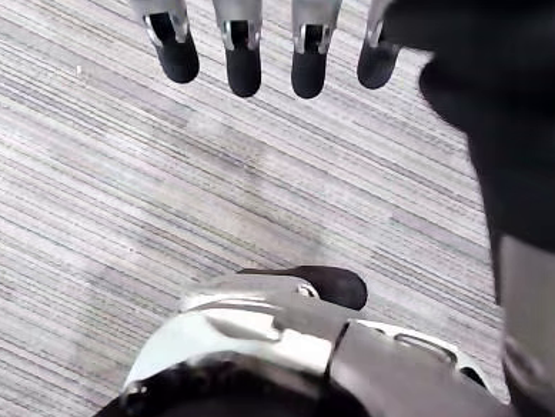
sensor-to-spot at pixel (x=213, y=374) distance (centimeters): 12.5
the spot at pixel (x=120, y=162) distance from lens (centimeters): 59.9
depth to the spot at pixel (x=156, y=60) (centimeters): 59.9
depth to the spot at pixel (x=268, y=267) (centimeters): 60.1
the spot at pixel (x=209, y=119) depth (centimeters): 60.0
